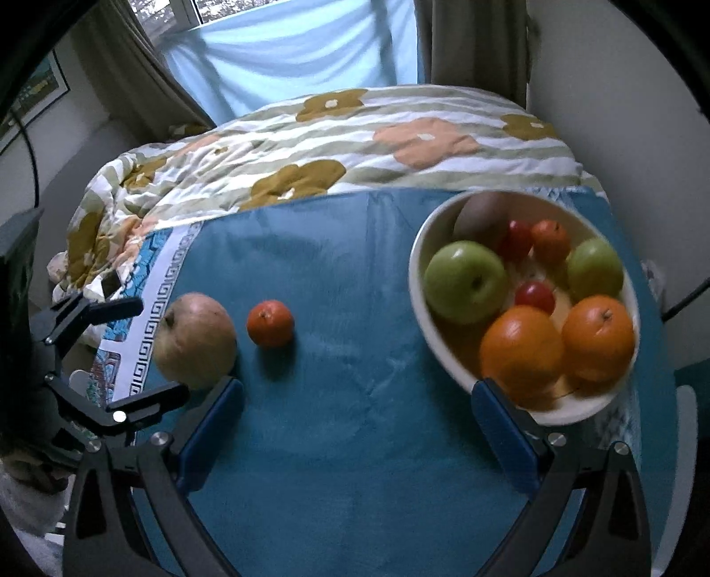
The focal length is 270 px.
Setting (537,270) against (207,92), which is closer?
(537,270)

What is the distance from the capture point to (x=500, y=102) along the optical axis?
74.4 cm

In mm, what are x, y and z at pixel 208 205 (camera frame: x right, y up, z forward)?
(-432, 285, 678)

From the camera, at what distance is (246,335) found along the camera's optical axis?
0.22 m

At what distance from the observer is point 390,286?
0.707 ft

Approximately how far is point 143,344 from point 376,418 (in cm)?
25.9

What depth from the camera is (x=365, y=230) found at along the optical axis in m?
0.25

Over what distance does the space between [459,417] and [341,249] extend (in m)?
0.17

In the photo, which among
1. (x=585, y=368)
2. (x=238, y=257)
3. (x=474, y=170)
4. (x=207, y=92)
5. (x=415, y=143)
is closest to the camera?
(x=585, y=368)

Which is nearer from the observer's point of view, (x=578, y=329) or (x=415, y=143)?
(x=578, y=329)

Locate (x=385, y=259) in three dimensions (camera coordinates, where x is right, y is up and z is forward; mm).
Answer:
(26, 37, 230)

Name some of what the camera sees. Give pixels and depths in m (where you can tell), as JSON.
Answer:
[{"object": "cream bowl", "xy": [417, 284], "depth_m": 0.174}, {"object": "table", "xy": [355, 444], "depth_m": 0.161}, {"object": "kiwi", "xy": [482, 213], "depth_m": 0.187}, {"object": "window", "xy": [219, 7]}]

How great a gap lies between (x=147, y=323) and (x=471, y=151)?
769 mm

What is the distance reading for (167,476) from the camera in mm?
46

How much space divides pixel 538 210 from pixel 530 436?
0.22 m

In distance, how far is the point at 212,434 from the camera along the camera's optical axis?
0.248 ft

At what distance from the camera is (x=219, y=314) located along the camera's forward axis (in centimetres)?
17.9

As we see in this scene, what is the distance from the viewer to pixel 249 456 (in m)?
0.17
